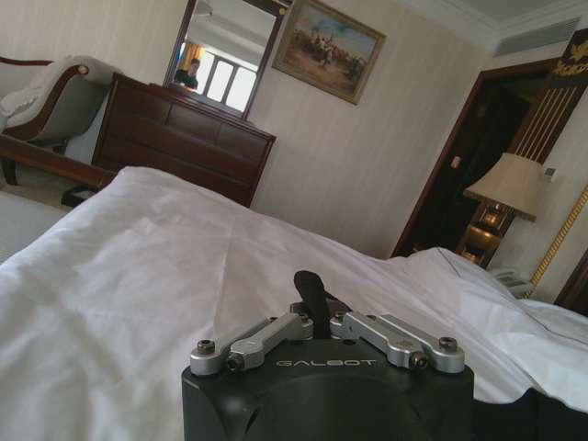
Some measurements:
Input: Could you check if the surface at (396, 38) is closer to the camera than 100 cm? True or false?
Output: false
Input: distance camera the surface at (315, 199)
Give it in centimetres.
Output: about 338.2 cm
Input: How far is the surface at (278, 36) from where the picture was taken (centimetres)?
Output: about 291.9 cm
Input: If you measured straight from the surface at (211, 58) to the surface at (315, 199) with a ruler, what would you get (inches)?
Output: about 58.1 in
